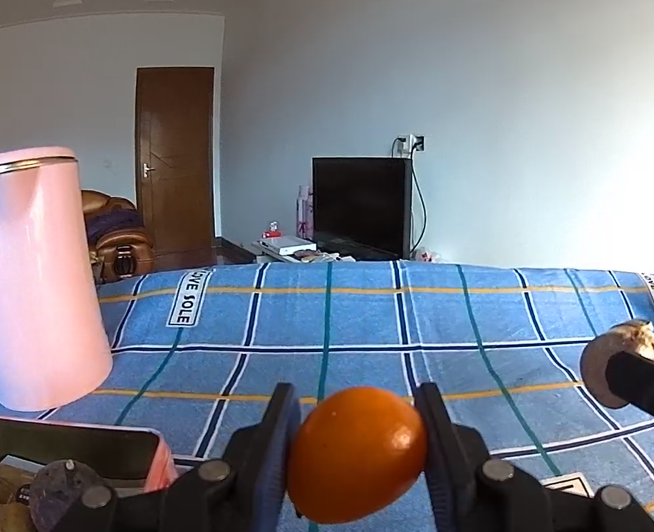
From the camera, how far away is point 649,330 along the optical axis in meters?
0.125

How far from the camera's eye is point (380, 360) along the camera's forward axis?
1.194 feet

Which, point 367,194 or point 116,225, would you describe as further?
point 116,225

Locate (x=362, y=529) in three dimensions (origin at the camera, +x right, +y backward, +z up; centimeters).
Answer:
(1.7, -17.8, -13.9)

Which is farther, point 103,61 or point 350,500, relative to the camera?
point 103,61

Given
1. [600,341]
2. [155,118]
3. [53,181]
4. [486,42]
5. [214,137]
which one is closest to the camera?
[600,341]

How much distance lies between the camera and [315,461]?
0.088 m

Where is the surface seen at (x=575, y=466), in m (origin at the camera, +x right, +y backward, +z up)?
(0.164, -0.203, -0.132)

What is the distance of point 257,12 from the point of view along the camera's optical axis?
3.125 m

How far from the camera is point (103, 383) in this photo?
0.318 m

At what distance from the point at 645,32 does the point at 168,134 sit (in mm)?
4190

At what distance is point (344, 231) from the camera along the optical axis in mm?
2053

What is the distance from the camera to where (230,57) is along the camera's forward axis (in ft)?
12.319

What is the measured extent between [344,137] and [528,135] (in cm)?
118.2

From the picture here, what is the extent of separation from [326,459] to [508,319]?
0.376 metres

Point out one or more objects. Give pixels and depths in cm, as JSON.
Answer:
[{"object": "tall pink kettle", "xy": [31, 281], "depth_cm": 25.7}]

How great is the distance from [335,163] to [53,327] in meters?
1.873

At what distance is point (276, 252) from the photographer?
2213 millimetres
